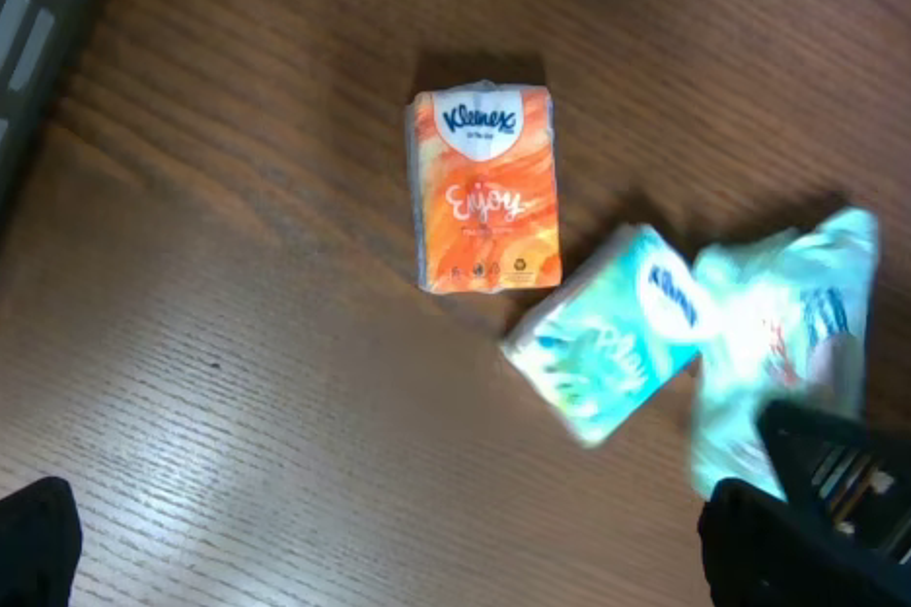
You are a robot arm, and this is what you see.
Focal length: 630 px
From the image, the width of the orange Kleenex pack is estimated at 2 inches.
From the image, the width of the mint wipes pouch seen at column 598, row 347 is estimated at 3 inches.
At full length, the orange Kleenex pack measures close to 3 inches.
